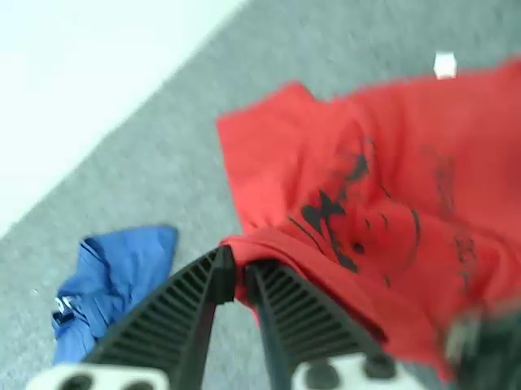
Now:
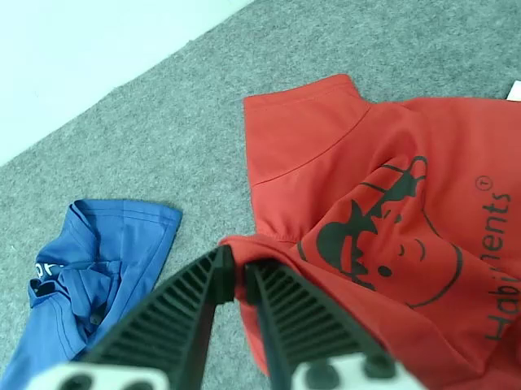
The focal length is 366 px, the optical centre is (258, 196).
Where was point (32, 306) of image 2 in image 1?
[58, 338]
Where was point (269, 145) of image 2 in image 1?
[242, 155]
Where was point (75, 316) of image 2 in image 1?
[95, 339]
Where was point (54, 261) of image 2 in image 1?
[72, 294]
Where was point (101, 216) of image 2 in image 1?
[108, 247]
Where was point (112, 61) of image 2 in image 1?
[98, 111]
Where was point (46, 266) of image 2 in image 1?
[66, 300]
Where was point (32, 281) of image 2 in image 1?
[54, 314]
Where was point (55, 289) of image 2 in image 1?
[75, 317]
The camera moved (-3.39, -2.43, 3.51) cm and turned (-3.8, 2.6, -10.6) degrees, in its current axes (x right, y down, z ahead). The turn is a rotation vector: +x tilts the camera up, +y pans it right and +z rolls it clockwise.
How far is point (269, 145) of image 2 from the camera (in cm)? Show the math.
In image 1: (242, 155)
Lens distortion: small
Without the rotation = (242, 155) rotated by (3.8, -2.6, 10.6) degrees = (235, 126)
Disparity in x = 235 - 269 = -34 px
Pixels from centre = 235 - 258 = -23 px
Depth = (focal length * move right - pixels from centre * move ahead) / disparity = (366 * (-3.39) - (-23) * 3.51) / (-34) = (-1240.74 - (-80.73)) / (-34) = -1160.01 / (-34) = 34.1 cm
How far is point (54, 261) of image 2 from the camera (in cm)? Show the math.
In image 1: (72, 294)
Lens distortion: small
Without the rotation = (72, 294) rotated by (3.8, -2.6, 10.6) degrees = (40, 233)
Disparity in y = 233 - 261 = -28 px
Pixels from centre = 233 - 196 = 37 px
Depth = (focal length * move down - pixels from centre * move ahead) / disparity = (366 * (-2.43) - 37 * 3.51) / (-28) = (-889.38 - 129.87) / (-28) = -1019.25 / (-28) = 36.4 cm
